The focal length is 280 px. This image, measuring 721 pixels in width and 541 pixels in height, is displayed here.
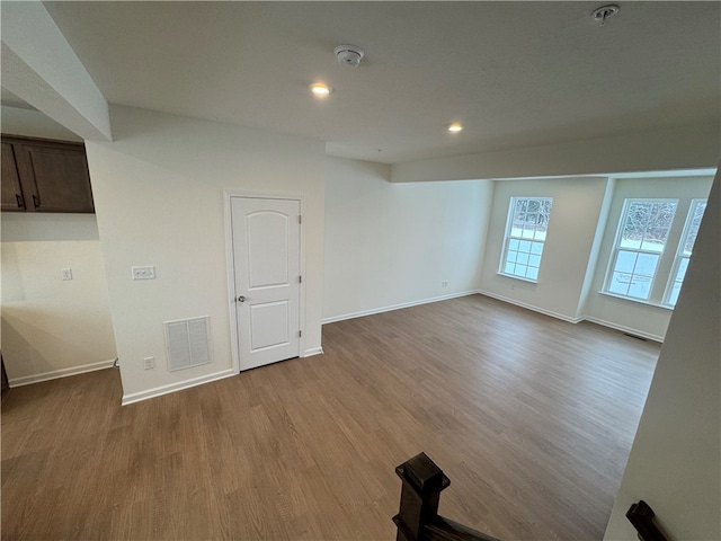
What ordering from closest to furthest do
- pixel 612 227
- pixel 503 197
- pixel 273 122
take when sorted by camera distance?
pixel 273 122 → pixel 612 227 → pixel 503 197

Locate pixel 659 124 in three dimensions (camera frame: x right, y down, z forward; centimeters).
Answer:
(221, -108, 209)

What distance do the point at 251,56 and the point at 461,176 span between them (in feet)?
9.74

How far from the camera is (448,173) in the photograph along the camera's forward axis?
3893mm

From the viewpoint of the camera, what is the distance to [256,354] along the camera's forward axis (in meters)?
3.39

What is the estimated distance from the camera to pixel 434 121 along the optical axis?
2340mm

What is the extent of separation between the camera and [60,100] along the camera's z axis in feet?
4.52

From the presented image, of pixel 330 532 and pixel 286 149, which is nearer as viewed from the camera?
pixel 330 532

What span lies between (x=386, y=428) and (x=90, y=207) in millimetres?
3495

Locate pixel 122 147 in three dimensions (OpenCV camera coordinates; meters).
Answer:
(-1.97, -1.02, 2.35)

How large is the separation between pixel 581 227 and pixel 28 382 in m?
7.98

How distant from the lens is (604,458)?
2.39 m

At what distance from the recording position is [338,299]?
493 centimetres

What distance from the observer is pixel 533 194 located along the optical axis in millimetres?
5770

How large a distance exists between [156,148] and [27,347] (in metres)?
2.48

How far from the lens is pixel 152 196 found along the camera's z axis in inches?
99.3

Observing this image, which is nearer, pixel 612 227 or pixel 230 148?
pixel 230 148

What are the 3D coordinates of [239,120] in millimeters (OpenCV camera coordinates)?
(-1098, -1363, 2572)

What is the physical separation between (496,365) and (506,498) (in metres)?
1.95

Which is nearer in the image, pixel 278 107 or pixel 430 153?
pixel 278 107

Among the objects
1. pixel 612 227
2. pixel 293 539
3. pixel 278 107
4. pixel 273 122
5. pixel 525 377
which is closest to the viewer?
pixel 293 539

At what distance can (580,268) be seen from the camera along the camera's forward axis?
5180 millimetres

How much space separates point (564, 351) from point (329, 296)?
12.1ft
